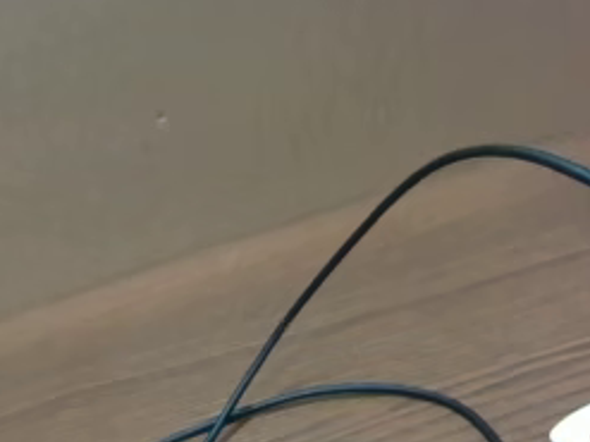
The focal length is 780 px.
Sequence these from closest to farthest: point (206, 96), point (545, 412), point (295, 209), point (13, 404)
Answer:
point (545, 412) → point (13, 404) → point (206, 96) → point (295, 209)

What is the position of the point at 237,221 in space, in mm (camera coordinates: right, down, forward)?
(-48, 0, 628)

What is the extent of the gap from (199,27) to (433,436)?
1.119ft

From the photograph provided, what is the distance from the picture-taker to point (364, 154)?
631 millimetres

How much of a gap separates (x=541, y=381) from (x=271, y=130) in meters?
0.293

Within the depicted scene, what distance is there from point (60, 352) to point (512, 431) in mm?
308

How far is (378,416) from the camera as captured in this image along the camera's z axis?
39.5 centimetres

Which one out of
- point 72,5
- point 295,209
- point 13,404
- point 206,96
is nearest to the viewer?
point 13,404

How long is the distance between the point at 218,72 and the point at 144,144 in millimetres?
77

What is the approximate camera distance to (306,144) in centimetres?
61.9

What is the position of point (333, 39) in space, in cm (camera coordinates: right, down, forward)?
(2.4, -13.1, 59.7)

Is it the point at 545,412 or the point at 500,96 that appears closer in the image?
the point at 545,412

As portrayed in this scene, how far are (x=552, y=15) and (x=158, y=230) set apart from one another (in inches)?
12.86

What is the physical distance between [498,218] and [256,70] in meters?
0.199

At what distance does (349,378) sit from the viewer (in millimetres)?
428

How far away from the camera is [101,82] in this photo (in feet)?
1.882

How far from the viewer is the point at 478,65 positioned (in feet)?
2.049

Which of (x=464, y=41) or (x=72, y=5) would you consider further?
(x=464, y=41)

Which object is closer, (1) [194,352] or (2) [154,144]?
(1) [194,352]

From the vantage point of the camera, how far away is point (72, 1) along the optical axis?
552 mm

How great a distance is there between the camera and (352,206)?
0.624 meters

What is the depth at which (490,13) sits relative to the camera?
61.4cm

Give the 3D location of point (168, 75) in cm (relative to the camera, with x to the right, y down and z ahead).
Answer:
(-9.6, -10.8, 58.2)
